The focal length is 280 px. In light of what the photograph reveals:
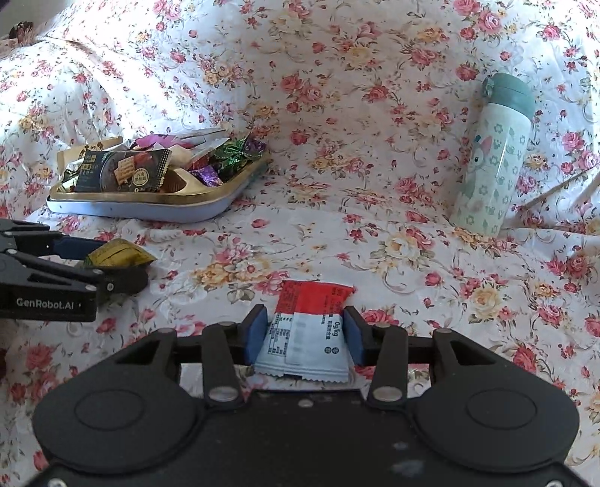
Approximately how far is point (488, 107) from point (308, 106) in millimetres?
222

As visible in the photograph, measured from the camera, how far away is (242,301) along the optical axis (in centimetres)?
17.8

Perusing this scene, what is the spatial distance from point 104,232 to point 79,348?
151mm

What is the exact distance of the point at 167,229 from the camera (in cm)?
24.7

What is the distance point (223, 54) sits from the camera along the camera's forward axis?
11.25 inches

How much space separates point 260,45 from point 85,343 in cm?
34.3

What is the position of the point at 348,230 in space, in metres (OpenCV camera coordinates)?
(0.036, -0.014, 0.248)

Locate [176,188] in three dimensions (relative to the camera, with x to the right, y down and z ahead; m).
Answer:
(-0.127, -0.057, 0.247)

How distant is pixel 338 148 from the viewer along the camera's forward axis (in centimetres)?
37.1

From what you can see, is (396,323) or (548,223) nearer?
(396,323)

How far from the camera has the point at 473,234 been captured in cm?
24.8

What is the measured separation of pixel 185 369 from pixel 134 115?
0.452m

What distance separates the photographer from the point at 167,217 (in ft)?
0.788

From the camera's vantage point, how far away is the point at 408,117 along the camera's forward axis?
1.016 feet

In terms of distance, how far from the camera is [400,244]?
0.763 feet

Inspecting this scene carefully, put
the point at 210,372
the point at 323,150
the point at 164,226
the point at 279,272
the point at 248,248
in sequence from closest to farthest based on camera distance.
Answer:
the point at 210,372
the point at 279,272
the point at 248,248
the point at 164,226
the point at 323,150

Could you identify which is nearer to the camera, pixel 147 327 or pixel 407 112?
pixel 147 327

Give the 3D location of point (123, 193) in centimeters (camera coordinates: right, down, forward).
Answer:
(-18.9, -5.4, 23.8)

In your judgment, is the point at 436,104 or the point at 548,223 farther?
the point at 436,104

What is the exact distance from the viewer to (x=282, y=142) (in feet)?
1.268

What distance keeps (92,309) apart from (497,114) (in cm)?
37.4

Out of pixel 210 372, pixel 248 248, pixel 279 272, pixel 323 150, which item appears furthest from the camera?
pixel 323 150

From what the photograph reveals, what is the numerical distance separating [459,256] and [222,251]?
202 mm
